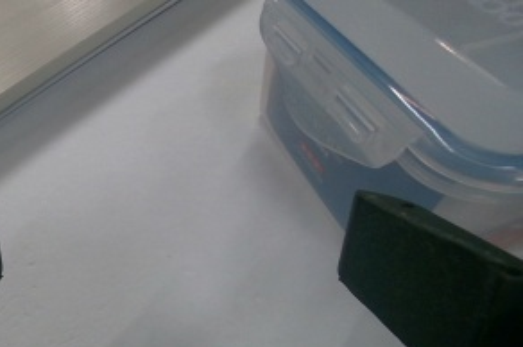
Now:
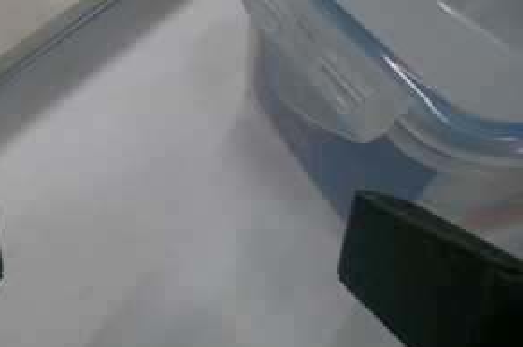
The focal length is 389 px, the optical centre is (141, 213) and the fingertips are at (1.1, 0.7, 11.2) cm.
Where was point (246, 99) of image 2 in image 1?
[260, 124]
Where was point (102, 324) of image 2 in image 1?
[123, 332]
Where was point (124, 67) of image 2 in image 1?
[144, 90]
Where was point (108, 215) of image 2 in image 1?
[127, 229]
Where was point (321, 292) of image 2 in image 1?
[331, 307]
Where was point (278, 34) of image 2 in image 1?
[295, 67]
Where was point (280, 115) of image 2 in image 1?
[294, 140]
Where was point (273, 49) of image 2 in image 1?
[290, 80]
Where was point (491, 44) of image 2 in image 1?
[491, 84]
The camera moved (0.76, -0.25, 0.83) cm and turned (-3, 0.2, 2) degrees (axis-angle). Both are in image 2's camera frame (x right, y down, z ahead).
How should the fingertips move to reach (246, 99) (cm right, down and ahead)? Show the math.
Match in image 1: (260, 124)
Lens distortion: small
With the camera's turn undone = (260, 124) rotated by (3, -0.2, -2) degrees = (257, 98)
Shift in x = 257 - 246 = 11 px
Pixels from centre = 257 - 141 = 116 px
Depth = (focal length · move right - pixels from centre · move ahead) / shift = (389 · 0.76 - 116 · 0.83) / 11 = (295.64 - 96.28) / 11 = 199.36 / 11 = 18.1 cm
Right of the camera = (x - centre x) · depth / focal length = (246 - 141) · 18.1 / 389 = 4.9 cm
Down from the camera = (y - centre y) · depth / focal length = (99 - 213) · 18.1 / 389 = -5.3 cm
Offset = (right, down, depth) - fingertips = (4.9, -5.3, 18.1) - (1.1, 0.7, 11.2) = (3.8, -6.0, 6.9) cm
Between the fingers? no
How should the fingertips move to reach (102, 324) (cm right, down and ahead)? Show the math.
Match in image 1: (123, 332)
Lens distortion: small
With the camera's turn undone = (123, 332) rotated by (3, -0.2, -2) degrees = (126, 311)
Shift in x = 126 - 102 = 24 px
Pixels from centre = 126 - 141 = -15 px
Depth = (focal length · move right - pixels from centre · move ahead) / shift = (389 · 0.76 - (-15) · 0.83) / 24 = (295.64 - (-12.45)) / 24 = 308.09 / 24 = 12.8 cm
Right of the camera = (x - centre x) · depth / focal length = (102 - 141) · 12.8 / 389 = -1.3 cm
Down from the camera = (y - centre y) · depth / focal length = (324 - 213) · 12.8 / 389 = 3.7 cm
Offset = (right, down, depth) - fingertips = (-1.3, 3.7, 12.8) - (1.1, 0.7, 11.2) = (-2.4, 3.0, 1.6) cm
Between the fingers? no
